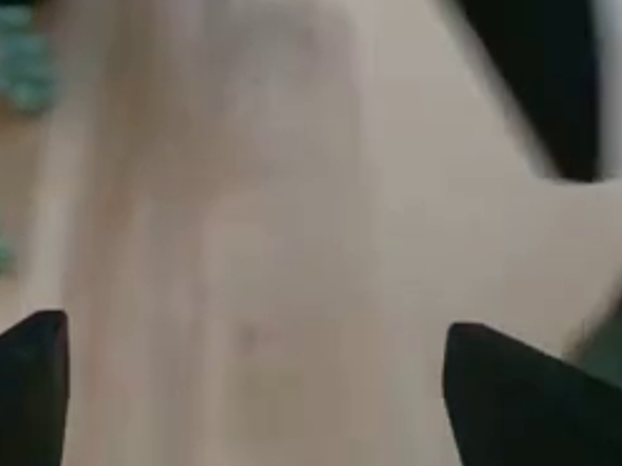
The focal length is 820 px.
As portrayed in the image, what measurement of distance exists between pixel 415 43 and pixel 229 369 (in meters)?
0.113

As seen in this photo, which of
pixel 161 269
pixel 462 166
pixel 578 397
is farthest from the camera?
pixel 462 166

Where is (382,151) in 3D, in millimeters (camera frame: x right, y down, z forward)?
(18, -22, 219)

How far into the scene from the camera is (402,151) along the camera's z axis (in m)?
0.220

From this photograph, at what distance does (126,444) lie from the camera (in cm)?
17.4

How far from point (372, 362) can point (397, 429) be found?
0.016 m

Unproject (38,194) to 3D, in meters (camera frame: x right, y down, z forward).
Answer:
(-0.072, -0.010, 0.206)

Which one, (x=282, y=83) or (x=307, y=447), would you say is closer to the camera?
(x=307, y=447)

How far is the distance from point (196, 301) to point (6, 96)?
0.088 meters

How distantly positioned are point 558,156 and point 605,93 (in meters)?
0.010

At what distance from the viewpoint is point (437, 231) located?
0.207 m

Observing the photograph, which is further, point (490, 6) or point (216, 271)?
point (216, 271)

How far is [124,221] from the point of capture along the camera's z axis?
204 mm

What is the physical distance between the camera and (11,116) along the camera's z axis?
0.220 meters

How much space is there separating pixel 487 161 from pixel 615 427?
0.473 feet

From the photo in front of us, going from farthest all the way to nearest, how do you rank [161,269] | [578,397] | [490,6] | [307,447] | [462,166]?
[462,166] → [161,269] → [307,447] → [490,6] → [578,397]

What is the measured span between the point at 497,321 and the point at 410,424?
0.109 ft

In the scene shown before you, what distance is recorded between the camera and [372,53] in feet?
0.781

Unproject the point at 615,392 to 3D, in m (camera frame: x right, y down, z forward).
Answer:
(0.031, 0.016, 0.090)

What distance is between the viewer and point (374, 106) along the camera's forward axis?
0.228 metres

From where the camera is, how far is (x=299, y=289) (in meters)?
0.196

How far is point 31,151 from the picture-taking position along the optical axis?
8.42 inches
